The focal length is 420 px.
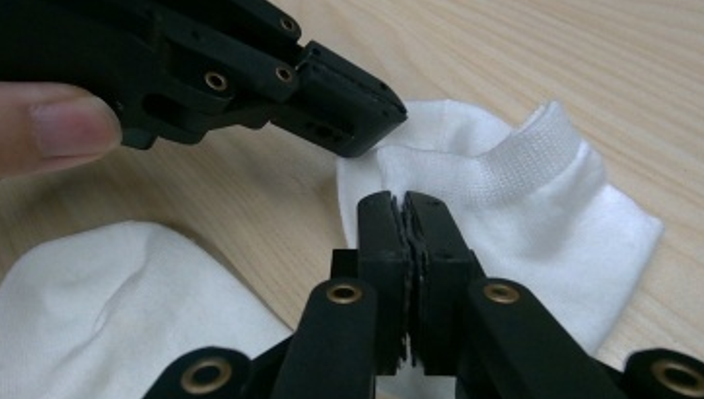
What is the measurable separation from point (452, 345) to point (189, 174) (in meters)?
0.13

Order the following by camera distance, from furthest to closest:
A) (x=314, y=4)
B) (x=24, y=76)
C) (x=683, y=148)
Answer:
(x=314, y=4)
(x=683, y=148)
(x=24, y=76)

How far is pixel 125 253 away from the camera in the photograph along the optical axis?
6.17 inches

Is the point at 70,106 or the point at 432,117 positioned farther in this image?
the point at 432,117

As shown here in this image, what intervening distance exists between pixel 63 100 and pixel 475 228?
0.10 metres

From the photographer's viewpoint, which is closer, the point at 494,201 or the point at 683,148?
the point at 494,201

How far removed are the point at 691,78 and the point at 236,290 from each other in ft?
0.65

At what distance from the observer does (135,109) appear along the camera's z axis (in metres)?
0.10

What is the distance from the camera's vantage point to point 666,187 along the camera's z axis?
149 millimetres

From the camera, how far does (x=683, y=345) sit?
0.404ft

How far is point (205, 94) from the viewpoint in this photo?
0.10 meters

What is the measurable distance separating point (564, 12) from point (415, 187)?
155mm

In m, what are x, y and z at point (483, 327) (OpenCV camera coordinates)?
(0.020, 0.019, 0.063)

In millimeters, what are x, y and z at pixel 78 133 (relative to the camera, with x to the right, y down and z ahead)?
(-59, -14, 92)

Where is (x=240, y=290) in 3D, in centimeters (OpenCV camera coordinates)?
(-3.7, 3.1, 14.2)

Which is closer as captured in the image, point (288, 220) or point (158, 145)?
point (288, 220)

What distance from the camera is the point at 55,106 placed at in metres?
0.09

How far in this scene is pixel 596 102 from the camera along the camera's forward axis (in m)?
0.17

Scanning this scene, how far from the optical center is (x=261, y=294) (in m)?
0.14

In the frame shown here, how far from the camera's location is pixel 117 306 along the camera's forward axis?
14.7 cm

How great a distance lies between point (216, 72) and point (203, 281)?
7.4 cm

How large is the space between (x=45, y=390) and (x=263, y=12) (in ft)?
0.45

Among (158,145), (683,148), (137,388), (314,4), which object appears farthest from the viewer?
(314,4)
